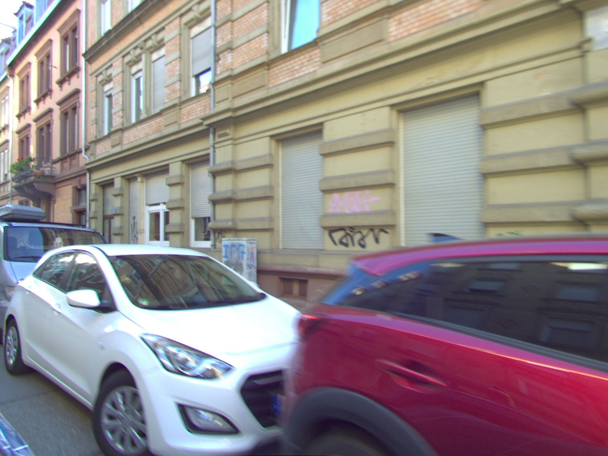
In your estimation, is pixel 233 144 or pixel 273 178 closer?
pixel 273 178

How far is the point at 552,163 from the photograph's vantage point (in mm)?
4827

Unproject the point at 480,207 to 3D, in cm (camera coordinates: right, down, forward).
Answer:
(258, -30, 565)

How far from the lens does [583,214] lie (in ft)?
14.9

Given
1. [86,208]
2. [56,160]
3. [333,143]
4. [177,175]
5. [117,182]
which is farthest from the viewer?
[56,160]

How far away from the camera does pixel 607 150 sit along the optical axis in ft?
14.3

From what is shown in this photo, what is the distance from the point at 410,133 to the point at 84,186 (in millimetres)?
13360

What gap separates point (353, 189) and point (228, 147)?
3.58 m

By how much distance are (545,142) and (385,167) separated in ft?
7.23

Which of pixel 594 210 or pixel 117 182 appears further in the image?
pixel 117 182

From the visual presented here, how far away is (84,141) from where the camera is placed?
48.2 ft

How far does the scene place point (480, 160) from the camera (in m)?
5.66

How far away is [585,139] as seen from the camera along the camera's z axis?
182 inches

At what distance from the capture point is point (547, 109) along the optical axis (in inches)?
190

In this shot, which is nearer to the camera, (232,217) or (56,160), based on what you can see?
(232,217)

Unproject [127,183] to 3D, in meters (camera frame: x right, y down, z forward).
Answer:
(-6.12, -1.48, 12.91)

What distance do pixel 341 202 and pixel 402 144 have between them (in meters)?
1.41

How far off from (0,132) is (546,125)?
29365 millimetres

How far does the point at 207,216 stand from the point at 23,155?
16.8 m

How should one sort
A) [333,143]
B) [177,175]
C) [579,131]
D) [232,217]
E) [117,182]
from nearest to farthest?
[579,131], [333,143], [232,217], [177,175], [117,182]

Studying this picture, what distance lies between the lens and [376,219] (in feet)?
20.7

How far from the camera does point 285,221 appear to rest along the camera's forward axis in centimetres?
808

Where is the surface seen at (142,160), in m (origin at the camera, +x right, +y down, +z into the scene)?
(-5.11, -2.08, 11.80)
